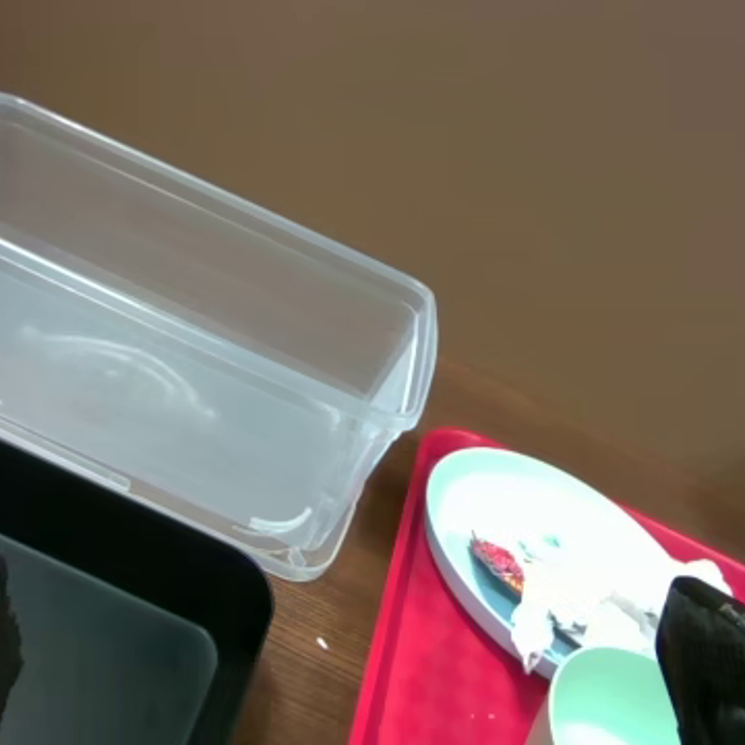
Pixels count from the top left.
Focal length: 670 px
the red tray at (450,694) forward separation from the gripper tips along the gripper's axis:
14.0 cm
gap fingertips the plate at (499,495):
37.2 cm
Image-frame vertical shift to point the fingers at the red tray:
Down
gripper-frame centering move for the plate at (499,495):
10.8 cm right, 19.7 cm down
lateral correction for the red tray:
Right
